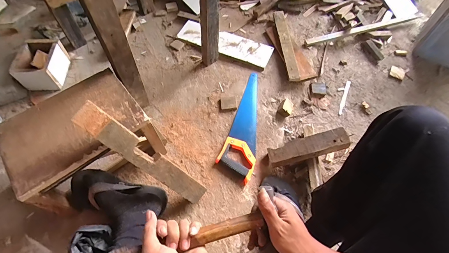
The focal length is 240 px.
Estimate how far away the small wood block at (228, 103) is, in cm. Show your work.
Edge pixels: (220, 103), (236, 103)
Real span: about 6.0 cm
Apparent span = 236 - 220 = 16 px
Distance = focal length * real span / apparent span = 240 * 6.0 / 16 = 90.0 cm
